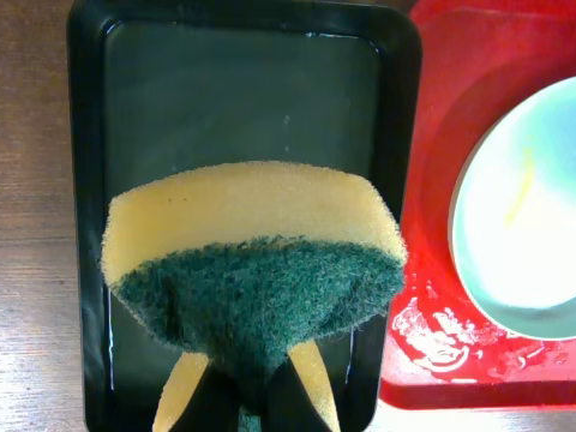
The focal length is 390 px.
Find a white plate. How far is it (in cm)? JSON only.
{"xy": [545, 209], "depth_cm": 28.3}
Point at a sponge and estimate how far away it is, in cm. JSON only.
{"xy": [255, 256], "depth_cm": 6.3}
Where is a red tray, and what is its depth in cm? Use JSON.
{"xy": [505, 49], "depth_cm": 25.8}
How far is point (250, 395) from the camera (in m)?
0.07
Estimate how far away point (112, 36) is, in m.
0.23
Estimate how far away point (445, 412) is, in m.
0.30
